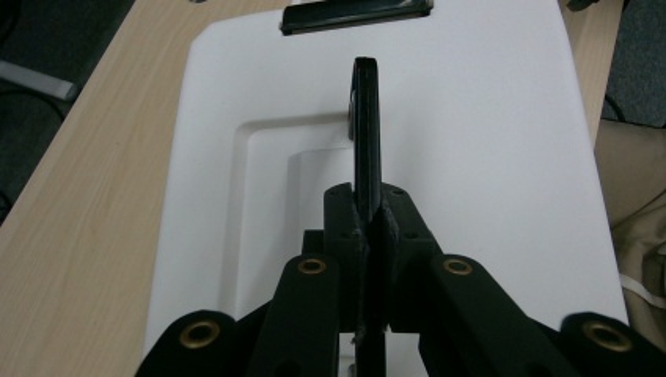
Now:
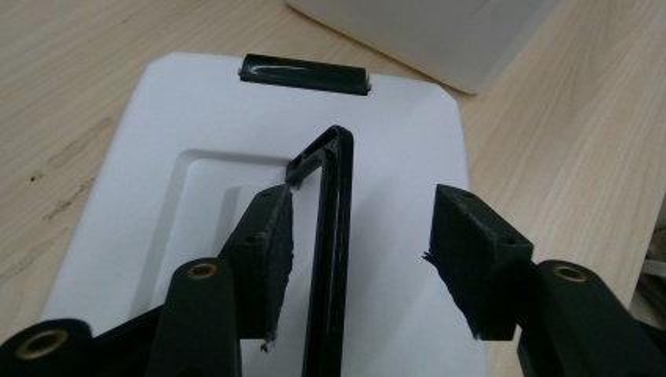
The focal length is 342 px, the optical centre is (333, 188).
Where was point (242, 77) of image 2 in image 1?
moved
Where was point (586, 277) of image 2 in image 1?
on the gripper
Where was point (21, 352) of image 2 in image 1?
on the gripper
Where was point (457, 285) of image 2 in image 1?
on the gripper
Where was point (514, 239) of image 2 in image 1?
on the gripper
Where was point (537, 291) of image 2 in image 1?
on the gripper
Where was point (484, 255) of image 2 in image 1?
on the gripper
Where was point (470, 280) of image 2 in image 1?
on the gripper
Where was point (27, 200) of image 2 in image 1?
out of view
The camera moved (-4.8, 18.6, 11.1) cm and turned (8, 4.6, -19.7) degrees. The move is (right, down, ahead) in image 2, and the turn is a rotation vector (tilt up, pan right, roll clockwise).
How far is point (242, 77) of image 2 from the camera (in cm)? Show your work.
Same point in image 1: it moved, so can't triangulate
Estimated depth ≈ 18.1 cm
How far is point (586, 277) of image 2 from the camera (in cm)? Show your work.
Same point in image 1: it moves with the camera, so can't triangulate
Estimated depth ≈ 6.6 cm
